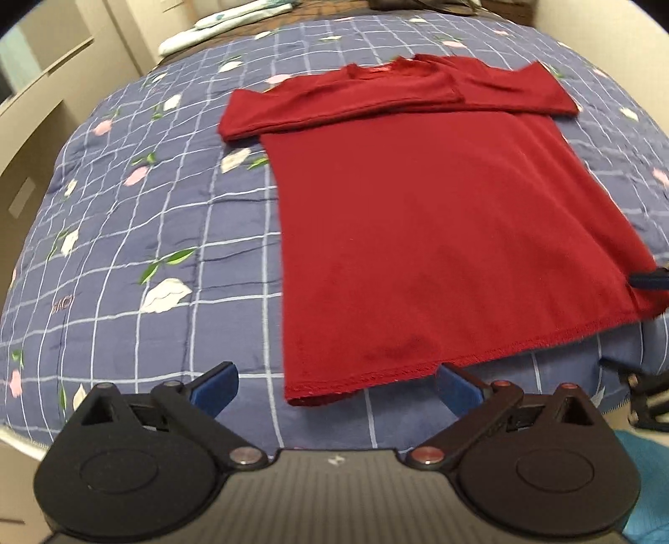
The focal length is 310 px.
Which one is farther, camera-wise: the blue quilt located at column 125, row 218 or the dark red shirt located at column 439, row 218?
blue quilt
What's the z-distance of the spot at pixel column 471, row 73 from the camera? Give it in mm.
388
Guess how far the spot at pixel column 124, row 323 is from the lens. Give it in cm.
26
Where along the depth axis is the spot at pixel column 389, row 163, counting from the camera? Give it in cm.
29
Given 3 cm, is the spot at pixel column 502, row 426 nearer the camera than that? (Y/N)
N
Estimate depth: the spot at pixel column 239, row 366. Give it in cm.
23
